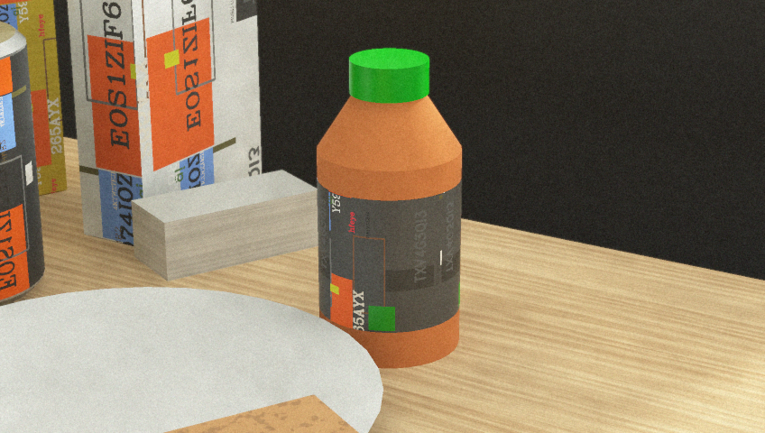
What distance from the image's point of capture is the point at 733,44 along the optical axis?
90.0cm

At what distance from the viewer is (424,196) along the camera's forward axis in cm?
60.2

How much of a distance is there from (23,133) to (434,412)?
0.211m

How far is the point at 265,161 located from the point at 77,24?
1.271 ft

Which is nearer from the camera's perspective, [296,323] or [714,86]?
[296,323]

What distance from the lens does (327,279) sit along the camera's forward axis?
2.050ft

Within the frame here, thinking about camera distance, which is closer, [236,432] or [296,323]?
[236,432]

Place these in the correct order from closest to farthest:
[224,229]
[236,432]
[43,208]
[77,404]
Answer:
[236,432], [77,404], [224,229], [43,208]

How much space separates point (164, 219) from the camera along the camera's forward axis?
698 millimetres

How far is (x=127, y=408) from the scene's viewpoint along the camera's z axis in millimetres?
584

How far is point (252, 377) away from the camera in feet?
1.986

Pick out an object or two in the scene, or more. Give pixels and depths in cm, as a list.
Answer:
- block [225,224]: 71.2 cm

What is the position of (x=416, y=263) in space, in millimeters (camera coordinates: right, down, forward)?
(13, 18, 610)

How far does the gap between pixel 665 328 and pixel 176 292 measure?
19.8 cm

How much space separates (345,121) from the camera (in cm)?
60.8

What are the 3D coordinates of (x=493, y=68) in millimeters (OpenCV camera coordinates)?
(67, -90, 985)

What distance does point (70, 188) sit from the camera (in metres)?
0.817

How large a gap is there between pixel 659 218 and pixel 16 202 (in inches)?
16.74
